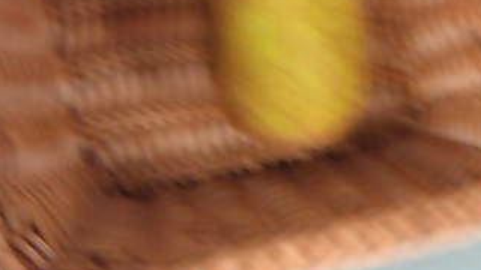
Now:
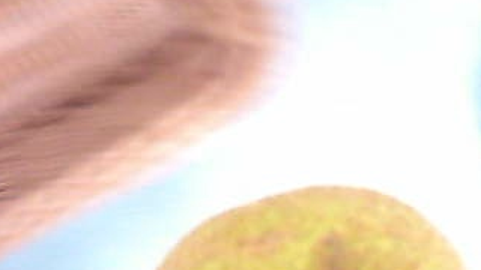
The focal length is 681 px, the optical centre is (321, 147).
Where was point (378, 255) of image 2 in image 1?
moved
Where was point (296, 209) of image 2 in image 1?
moved
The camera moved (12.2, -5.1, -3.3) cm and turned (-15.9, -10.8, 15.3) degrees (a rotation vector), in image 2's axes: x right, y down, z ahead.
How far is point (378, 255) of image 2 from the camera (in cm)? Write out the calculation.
In image 1: it moved, so can't triangulate
Estimated depth ≈ 9.8 cm
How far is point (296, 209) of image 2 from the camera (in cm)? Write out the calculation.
In image 1: it moved, so can't triangulate
Estimated depth ≈ 10.2 cm
